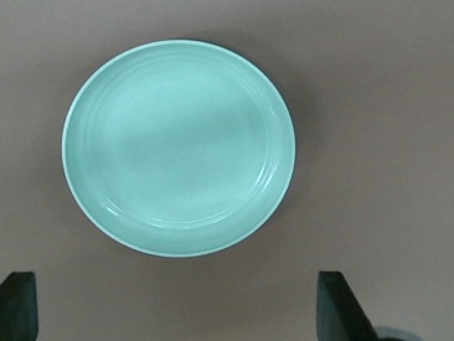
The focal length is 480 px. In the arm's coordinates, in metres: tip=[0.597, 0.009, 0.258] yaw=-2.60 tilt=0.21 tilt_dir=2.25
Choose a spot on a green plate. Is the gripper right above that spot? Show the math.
Green plate: pixel (178, 139)
Going straight down, the gripper lands at: (187, 83)
Offset right in the picture: about -0.010 m
Offset up in the picture: about -0.051 m
Picture right, in the arm's axes = (cos(yaw), sin(yaw)) = (cos(-2.60), sin(-2.60)) = (-0.857, -0.516)
Picture up, in the arm's axes = (-sin(yaw), cos(yaw)) = (0.516, -0.857)
Move = offset right * picture right + offset up * picture up = -0.010 * (-0.857, -0.516) + (-0.051) * (0.516, -0.857) = (-0.018, 0.049) m
Target = tip + move = (0.597, 0.009) + (-0.018, 0.049) = (0.579, 0.058) m
Length of the move = sqrt((-0.018)^2 + 0.049^2) = 0.052 m
Lined up (within 0.02 m)? 0.052 >= 0.02, so no
